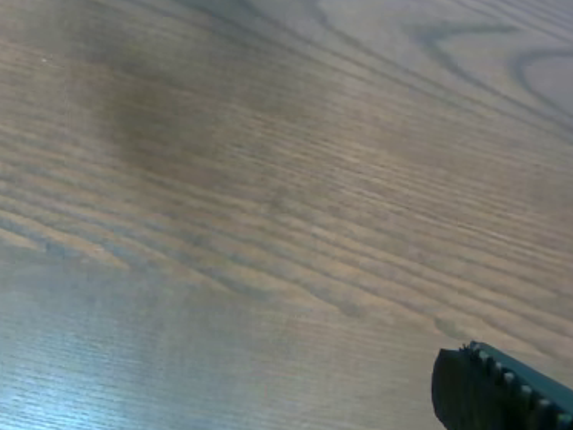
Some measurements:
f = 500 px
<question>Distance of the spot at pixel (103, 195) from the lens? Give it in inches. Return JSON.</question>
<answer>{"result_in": 13.6}</answer>
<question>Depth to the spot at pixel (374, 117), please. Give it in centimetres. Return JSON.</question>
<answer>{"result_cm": 42.4}</answer>
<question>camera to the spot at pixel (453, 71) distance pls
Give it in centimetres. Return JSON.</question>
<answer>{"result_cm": 45.6}</answer>
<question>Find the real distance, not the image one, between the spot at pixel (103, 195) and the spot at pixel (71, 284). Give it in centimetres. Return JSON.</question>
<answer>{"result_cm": 6.6}</answer>
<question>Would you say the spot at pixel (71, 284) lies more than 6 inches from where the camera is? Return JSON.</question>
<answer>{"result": true}</answer>
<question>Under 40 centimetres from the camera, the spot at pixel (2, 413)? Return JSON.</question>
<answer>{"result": true}</answer>
